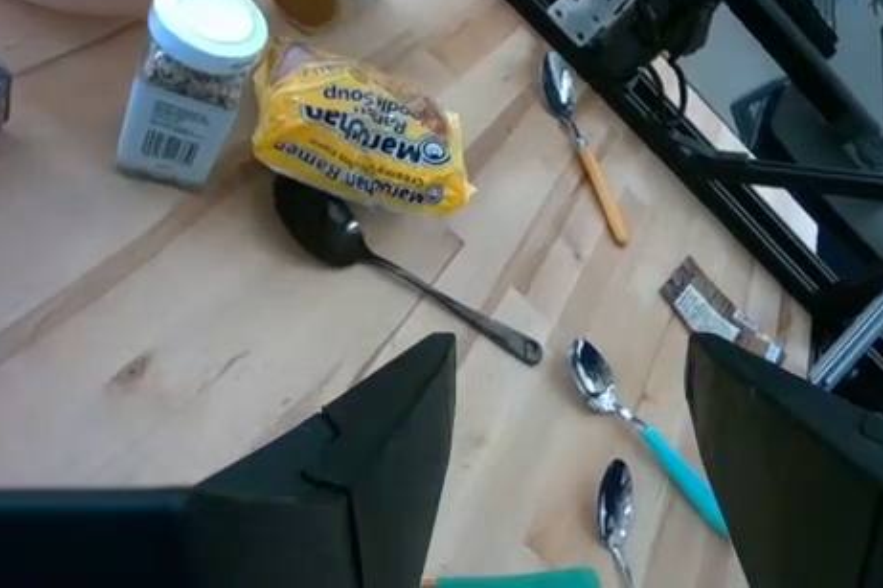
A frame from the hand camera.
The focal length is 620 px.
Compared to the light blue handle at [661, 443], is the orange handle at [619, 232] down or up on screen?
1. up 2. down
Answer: 1. up
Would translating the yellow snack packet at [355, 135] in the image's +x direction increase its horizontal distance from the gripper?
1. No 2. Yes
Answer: 1. No
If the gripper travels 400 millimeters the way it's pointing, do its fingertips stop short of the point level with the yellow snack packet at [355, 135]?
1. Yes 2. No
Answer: 2. No
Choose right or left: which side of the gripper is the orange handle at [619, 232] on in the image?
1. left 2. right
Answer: 2. right
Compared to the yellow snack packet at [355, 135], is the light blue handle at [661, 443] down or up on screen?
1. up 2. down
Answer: 2. down
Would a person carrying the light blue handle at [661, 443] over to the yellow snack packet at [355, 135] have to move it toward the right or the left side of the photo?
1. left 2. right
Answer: 1. left
